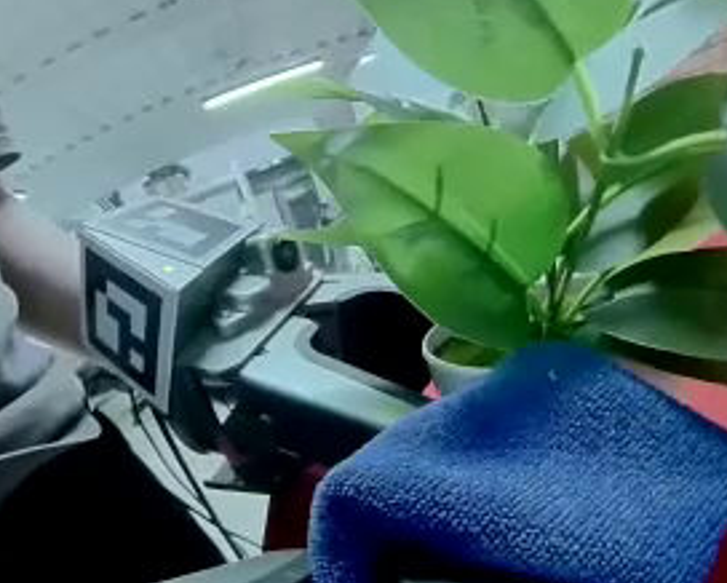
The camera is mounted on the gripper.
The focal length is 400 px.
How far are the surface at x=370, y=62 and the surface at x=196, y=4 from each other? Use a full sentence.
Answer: Going straight from the surface at x=370, y=62 to the surface at x=196, y=4 covers 2.26 metres.
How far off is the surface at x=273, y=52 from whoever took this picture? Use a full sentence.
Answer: The picture puts the surface at x=273, y=52 at a depth of 4.82 metres.
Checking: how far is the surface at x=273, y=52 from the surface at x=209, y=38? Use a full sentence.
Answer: The actual distance between the surface at x=273, y=52 and the surface at x=209, y=38 is close to 1.05 metres.
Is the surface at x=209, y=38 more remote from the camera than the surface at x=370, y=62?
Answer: yes
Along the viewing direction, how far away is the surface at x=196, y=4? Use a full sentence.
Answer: The range from the camera to the surface at x=196, y=4 is 3.20 metres.
